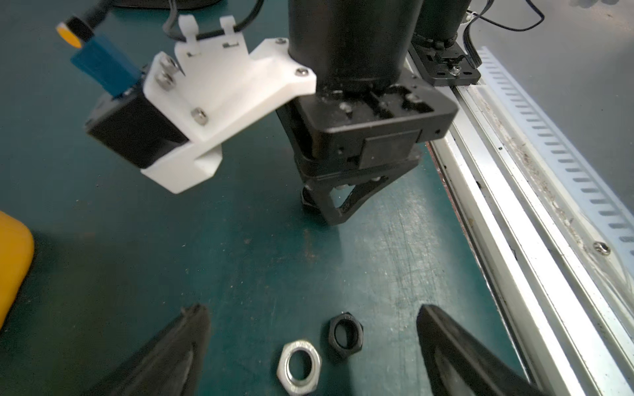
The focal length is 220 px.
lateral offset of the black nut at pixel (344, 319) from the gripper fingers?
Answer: Probably 1.9 cm to the right.
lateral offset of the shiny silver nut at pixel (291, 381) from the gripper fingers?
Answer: Probably 1.2 cm to the left.
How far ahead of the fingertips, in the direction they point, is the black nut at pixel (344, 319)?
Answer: Approx. 2.8 cm.
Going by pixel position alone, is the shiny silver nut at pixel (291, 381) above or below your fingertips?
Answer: In the picture, the shiny silver nut at pixel (291, 381) is below the fingertips.
